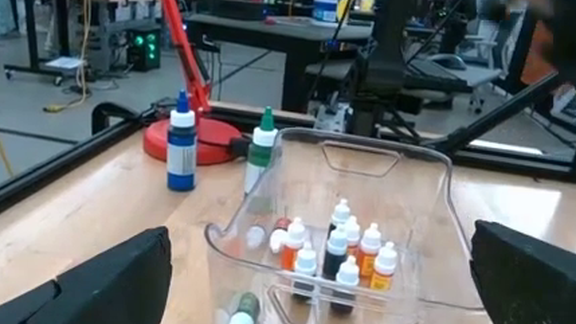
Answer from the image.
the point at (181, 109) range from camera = 49 cm
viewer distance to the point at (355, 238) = 39 cm
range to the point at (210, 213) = 47 cm
